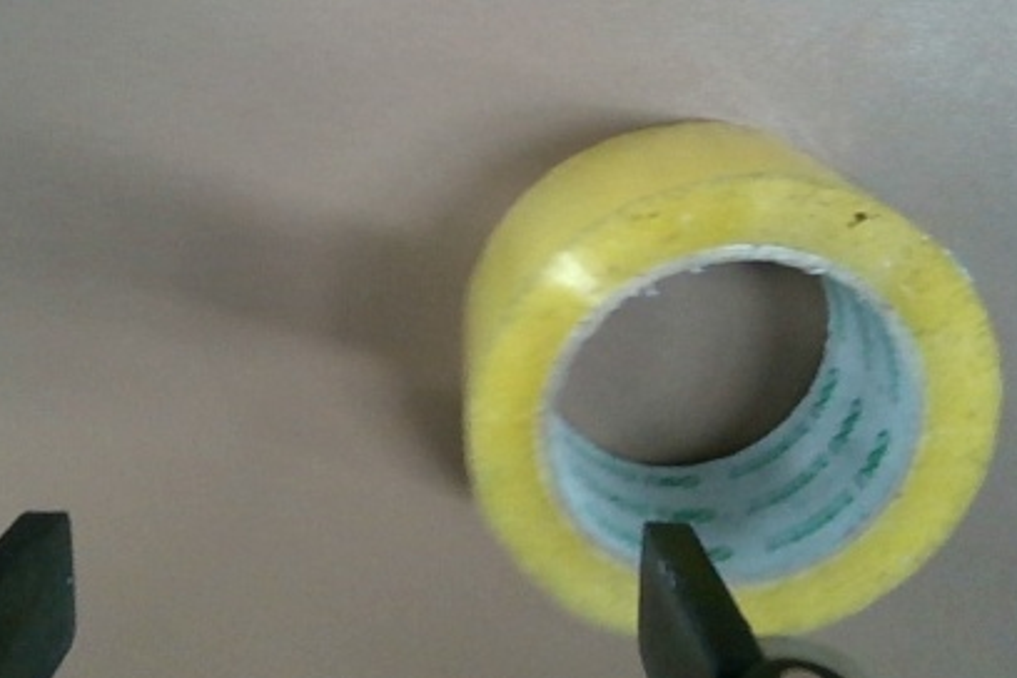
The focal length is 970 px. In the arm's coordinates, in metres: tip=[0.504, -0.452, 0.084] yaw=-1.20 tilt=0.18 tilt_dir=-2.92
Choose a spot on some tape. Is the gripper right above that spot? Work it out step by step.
Tape: pixel (823, 514)
Going straight down, the gripper lands at: (387, 358)
Error right in the picture ~ 0.100 m
Error up in the picture ~ -0.024 m
Picture right, in the arm's axes = (cos(yaw), sin(yaw)) = (cos(-1.20), sin(-1.20)) = (0.362, -0.932)
Picture up, in the arm's axes = (-sin(yaw), cos(yaw)) = (0.932, 0.362)
Move = error right * picture right + error up * picture up = 0.100 * (0.362, -0.932) + (-0.024) * (0.932, 0.362) = (0.014, -0.102) m
Target = tip + move = (0.504, -0.452) + (0.014, -0.102) = (0.518, -0.554) m
Distance to move = sqrt(0.014**2 + (-0.102)**2) = 0.103 m
Lined up (within 0.02 m)? 0.103 >= 0.02, so no
